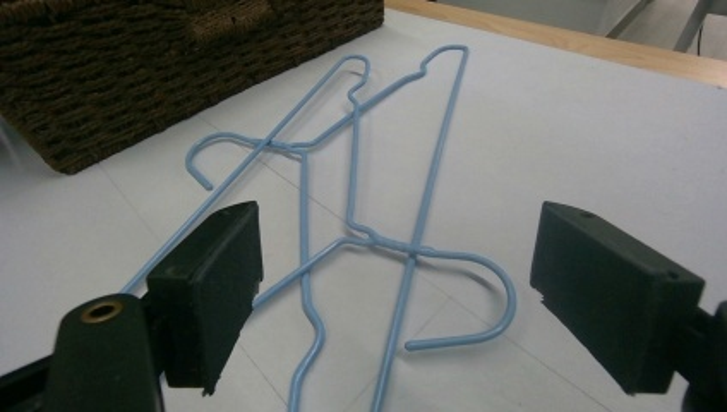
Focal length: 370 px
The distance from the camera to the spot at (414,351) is 7.0 in.
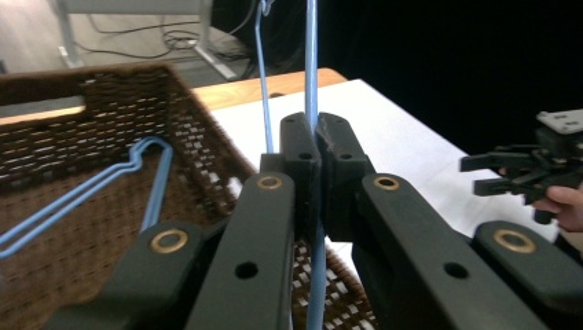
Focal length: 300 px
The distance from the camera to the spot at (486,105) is 40.0 in.
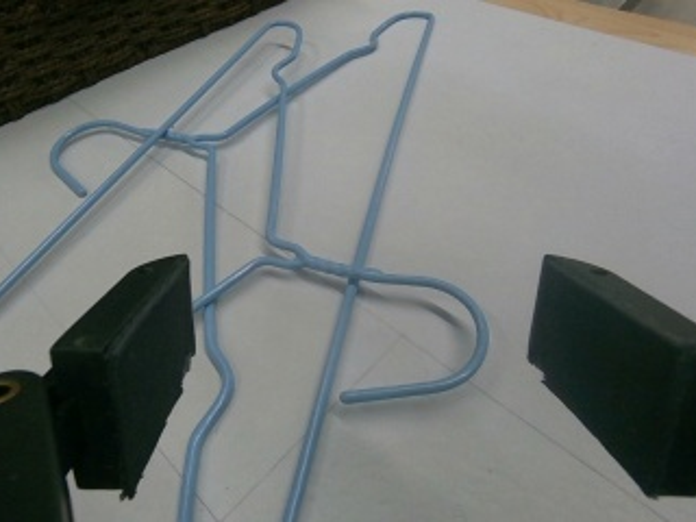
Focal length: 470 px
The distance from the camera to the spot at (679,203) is 9.2 in.
